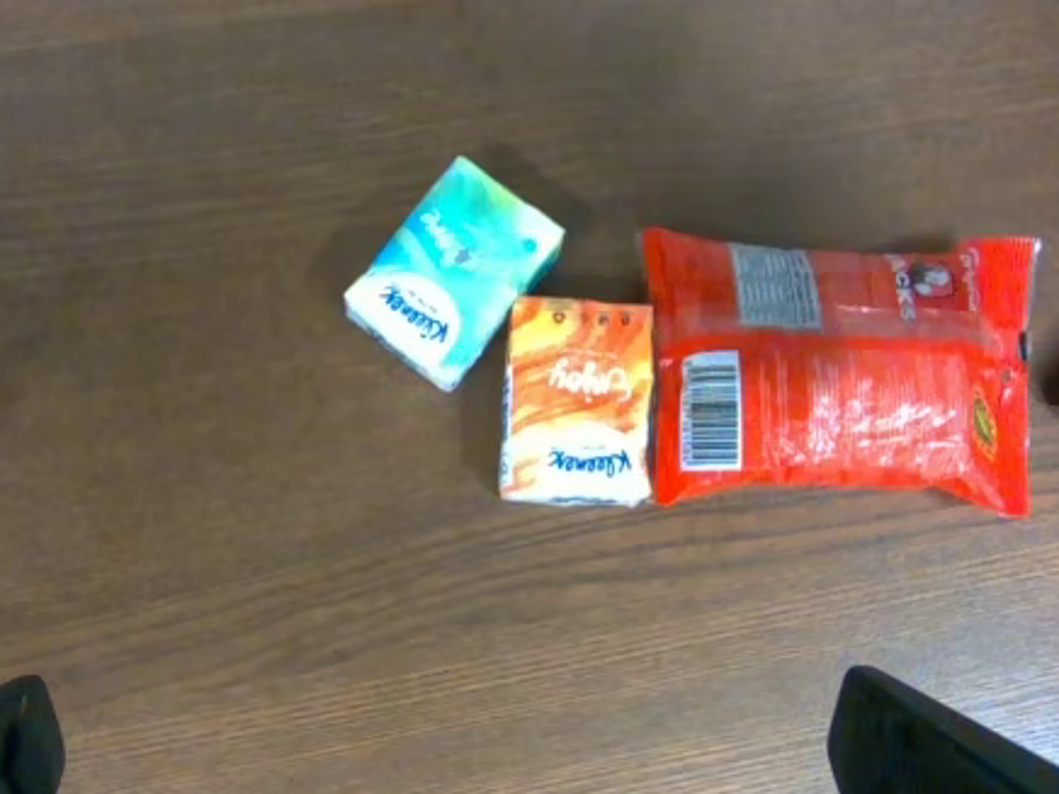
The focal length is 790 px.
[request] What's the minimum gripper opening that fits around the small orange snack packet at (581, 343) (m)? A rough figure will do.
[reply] I'd say 0.05 m.
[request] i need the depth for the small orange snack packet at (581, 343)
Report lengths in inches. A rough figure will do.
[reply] Its depth is about 12 in.
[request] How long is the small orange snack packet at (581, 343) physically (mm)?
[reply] 75 mm, roughly.
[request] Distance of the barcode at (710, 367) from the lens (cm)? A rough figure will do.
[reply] It's roughly 29 cm from the lens.
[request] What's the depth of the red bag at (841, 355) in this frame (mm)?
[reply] It's about 292 mm away.
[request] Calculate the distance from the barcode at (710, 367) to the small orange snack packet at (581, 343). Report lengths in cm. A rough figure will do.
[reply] approx 5 cm
